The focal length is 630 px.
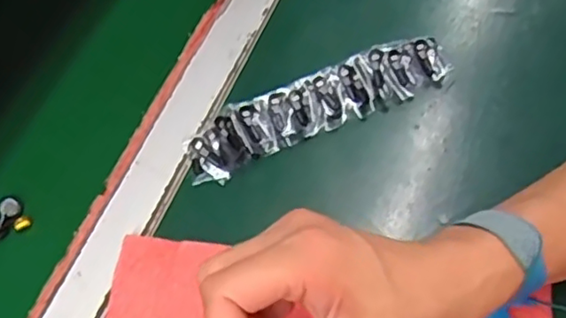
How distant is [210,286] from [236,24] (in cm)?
28.6

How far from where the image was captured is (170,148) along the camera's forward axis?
17.87 inches

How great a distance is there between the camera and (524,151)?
44.1 cm

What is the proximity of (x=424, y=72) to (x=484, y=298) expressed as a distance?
211mm

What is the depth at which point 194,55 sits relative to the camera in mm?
491

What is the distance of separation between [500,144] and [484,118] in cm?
2.3

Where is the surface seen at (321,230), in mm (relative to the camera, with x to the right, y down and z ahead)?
(17, 32, 281)

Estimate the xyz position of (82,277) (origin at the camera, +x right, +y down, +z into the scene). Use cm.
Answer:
(-12.9, 7.7, 40.9)

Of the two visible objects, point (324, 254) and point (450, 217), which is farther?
point (450, 217)

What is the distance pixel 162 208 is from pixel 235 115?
81 mm

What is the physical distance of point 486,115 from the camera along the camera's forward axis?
454mm

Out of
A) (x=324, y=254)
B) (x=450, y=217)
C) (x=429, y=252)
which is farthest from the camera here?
(x=450, y=217)

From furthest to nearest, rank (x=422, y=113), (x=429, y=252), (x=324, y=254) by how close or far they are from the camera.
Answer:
(x=422, y=113)
(x=429, y=252)
(x=324, y=254)

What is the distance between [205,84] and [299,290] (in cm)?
24.7

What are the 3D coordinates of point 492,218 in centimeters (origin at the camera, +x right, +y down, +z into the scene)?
(10.8, 3.1, 32.5)

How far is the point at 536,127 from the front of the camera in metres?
0.452

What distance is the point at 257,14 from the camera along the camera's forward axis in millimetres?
511

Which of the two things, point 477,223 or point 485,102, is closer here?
point 477,223

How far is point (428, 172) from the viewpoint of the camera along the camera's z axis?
0.432 metres

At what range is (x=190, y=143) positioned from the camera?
0.446 m

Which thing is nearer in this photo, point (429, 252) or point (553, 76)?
point (429, 252)

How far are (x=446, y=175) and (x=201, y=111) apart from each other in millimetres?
183

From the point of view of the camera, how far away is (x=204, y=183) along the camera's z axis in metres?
0.439
